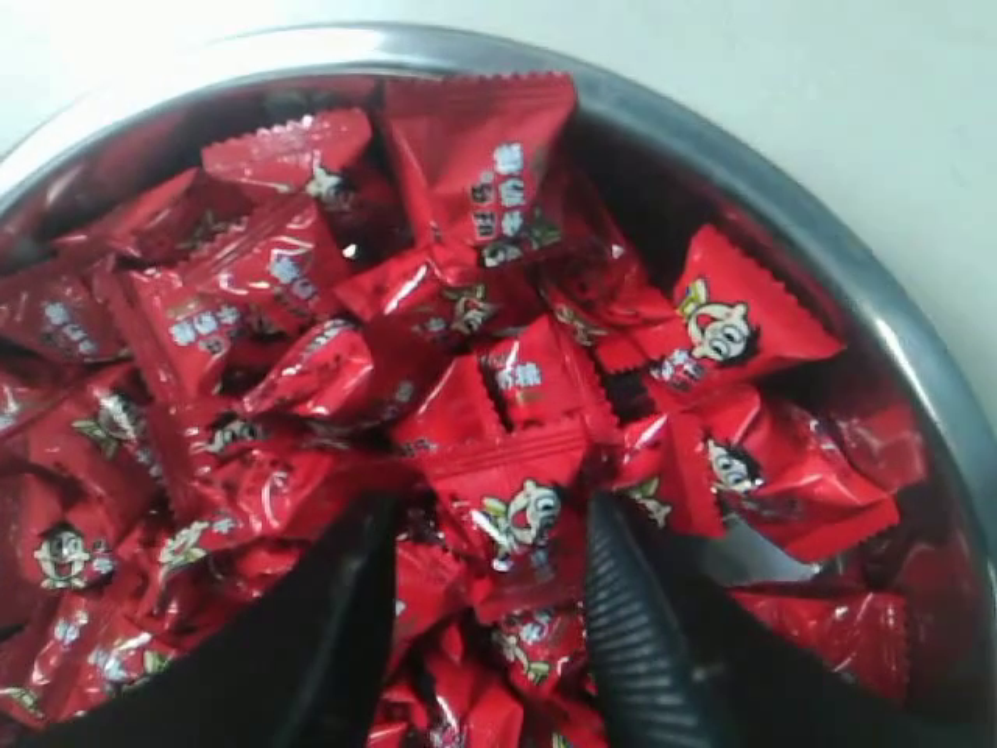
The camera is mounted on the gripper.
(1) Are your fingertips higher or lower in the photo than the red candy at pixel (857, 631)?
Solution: higher
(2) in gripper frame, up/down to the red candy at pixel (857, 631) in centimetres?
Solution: down 2.9
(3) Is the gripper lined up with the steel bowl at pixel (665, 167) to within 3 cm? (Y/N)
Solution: N
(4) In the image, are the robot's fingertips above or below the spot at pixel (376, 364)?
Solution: below
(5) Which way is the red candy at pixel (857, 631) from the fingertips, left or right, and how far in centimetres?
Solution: right 6.8
